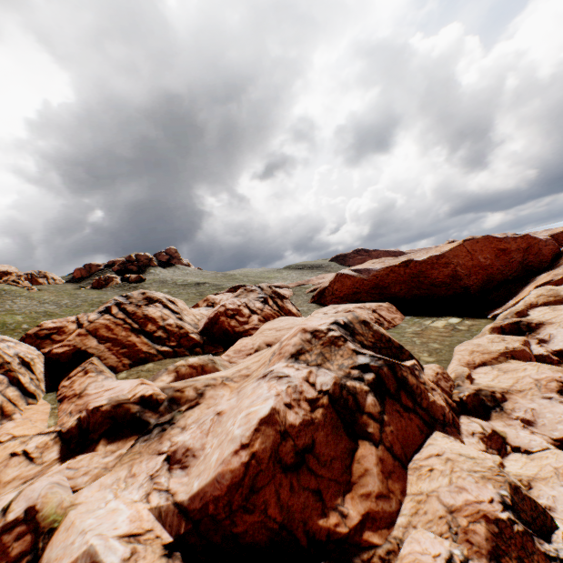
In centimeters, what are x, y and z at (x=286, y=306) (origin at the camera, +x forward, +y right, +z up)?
(4022, 63, -358)

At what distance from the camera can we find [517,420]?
15341 mm

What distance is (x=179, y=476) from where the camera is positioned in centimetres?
1230

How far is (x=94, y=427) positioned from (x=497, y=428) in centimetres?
2170

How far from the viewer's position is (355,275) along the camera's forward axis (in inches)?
1876

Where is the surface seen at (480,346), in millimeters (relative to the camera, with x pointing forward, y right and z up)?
(22462, 15386, -5023)

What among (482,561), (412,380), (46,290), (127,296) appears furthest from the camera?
(46,290)

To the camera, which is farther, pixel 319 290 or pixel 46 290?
pixel 46 290

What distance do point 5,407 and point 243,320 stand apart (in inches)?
832

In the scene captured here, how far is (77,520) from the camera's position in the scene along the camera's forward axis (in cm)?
1043

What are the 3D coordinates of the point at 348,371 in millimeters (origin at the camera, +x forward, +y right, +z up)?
(14120, 3265, -4391)

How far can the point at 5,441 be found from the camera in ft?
57.2

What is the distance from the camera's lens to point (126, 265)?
262 feet

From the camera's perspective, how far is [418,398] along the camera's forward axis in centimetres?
1452

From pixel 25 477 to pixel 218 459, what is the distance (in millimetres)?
11945

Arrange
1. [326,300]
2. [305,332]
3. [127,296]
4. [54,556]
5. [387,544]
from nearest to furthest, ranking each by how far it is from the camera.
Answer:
[387,544]
[54,556]
[305,332]
[127,296]
[326,300]

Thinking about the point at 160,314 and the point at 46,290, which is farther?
the point at 46,290

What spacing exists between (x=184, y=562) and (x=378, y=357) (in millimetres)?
10945

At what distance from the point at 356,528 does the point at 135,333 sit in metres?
27.6

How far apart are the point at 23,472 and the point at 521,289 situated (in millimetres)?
51191

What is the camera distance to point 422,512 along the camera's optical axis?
9532mm

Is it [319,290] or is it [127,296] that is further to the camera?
[319,290]

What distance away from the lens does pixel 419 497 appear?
995 centimetres
